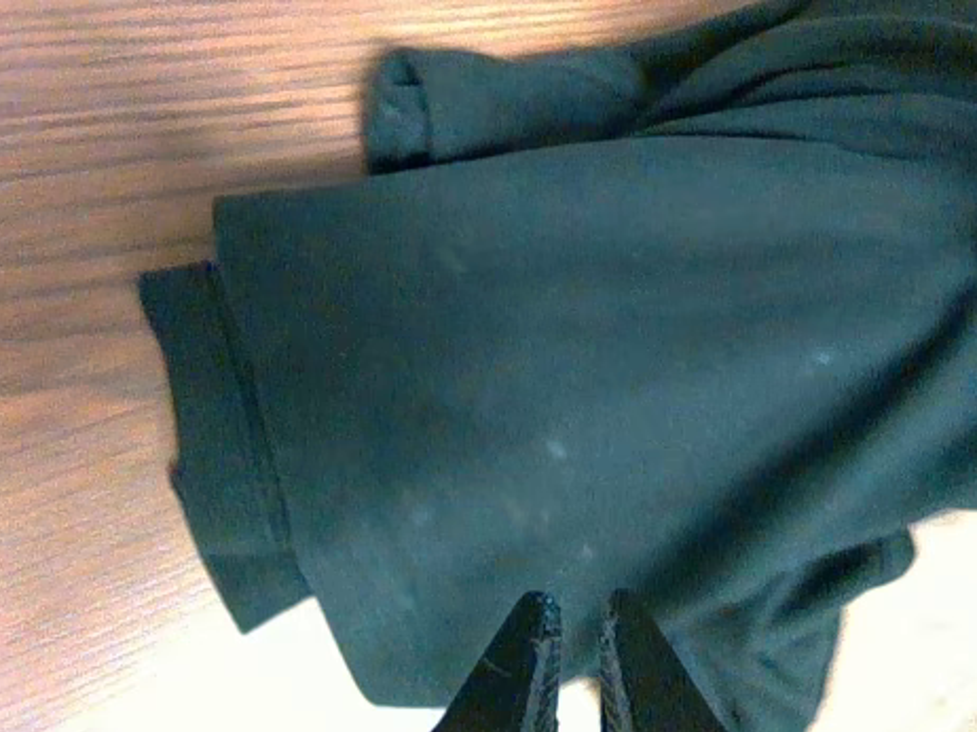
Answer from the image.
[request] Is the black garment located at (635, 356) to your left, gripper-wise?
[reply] No
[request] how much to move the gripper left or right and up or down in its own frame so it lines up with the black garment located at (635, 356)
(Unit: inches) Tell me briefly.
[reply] Go 1.0 in right and 1.1 in down.
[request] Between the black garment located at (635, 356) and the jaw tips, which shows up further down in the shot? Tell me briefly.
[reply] In the shot, the jaw tips appear further down.
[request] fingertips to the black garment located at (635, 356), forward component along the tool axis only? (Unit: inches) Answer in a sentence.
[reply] The approach depth from the fingertips to the black garment located at (635, 356) is about 6.1 in.
